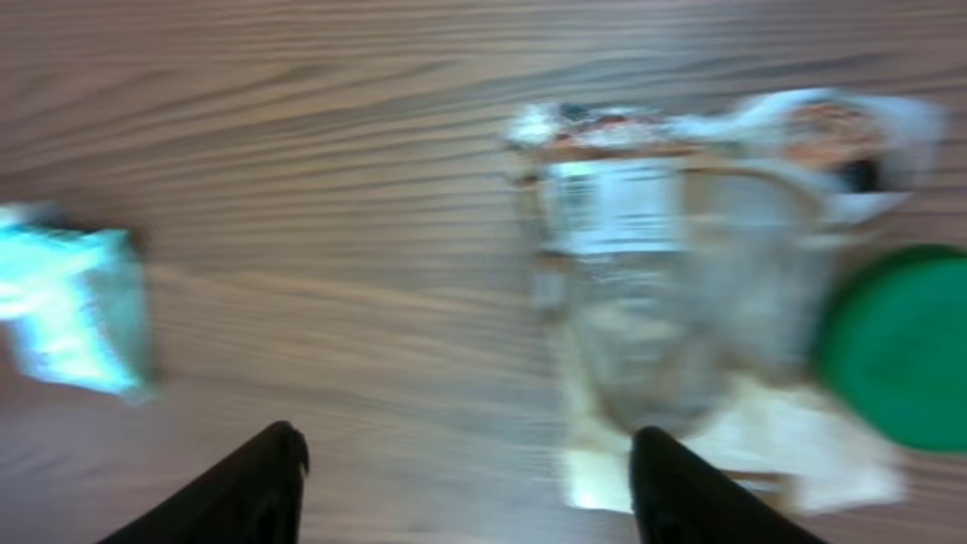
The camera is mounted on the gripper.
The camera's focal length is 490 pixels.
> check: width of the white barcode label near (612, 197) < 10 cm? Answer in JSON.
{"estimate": true}
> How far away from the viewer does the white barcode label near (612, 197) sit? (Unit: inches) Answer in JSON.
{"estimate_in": 7.8}
